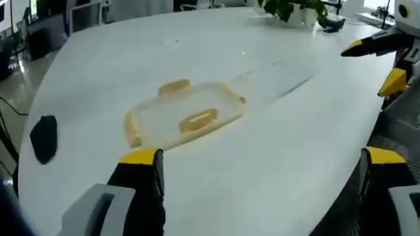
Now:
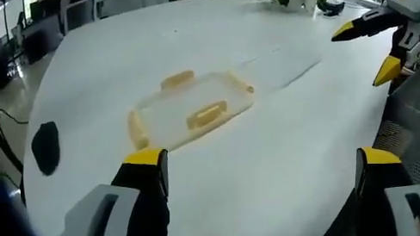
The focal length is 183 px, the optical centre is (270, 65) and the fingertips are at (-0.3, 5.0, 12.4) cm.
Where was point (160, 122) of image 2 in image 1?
[155, 124]
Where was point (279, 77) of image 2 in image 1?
[272, 90]
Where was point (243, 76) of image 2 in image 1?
[236, 87]
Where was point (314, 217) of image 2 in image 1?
[302, 220]
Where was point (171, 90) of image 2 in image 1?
[168, 96]
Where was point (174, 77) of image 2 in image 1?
[171, 84]
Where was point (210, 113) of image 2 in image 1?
[201, 119]
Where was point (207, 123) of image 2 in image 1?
[199, 128]
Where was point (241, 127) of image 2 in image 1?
[231, 134]
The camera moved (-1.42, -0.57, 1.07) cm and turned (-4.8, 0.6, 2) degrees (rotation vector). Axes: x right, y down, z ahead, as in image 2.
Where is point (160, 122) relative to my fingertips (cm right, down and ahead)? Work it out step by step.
Match in image 1: (155, 124)
Lens distortion: too large to triangulate
Depth: about 21.7 cm
Right of the camera: about -15.8 cm
Down from the camera: about 8.1 cm
From the fingertips = (right, down, depth) - fingertips = (-15.8, 8.1, 21.7) - (-0.3, 5.0, 12.4) = (-15.5, 3.1, 9.3) cm
Between the fingers? no
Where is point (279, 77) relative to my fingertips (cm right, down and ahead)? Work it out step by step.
Match in image 1: (272, 90)
Lens distortion: small
Corrected for the turn = (272, 90) rotated by (4.8, -0.6, -2) degrees = (271, 74)
Parallax in x = 271 - 279 = -8 px, too small to triangulate
Depth: about 35.3 cm
Right of the camera = (x - centre x) * depth / focal length = (279 - 270) * 35.3 / 183 = 1.7 cm
Down from the camera = (y - centre y) * depth / focal length = (77 - 65) * 35.3 / 183 = 2.3 cm
From the fingertips = (right, down, depth) - fingertips = (1.7, 2.3, 35.3) - (-0.3, 5.0, 12.4) = (2.0, -2.7, 22.9) cm
Between the fingers? no
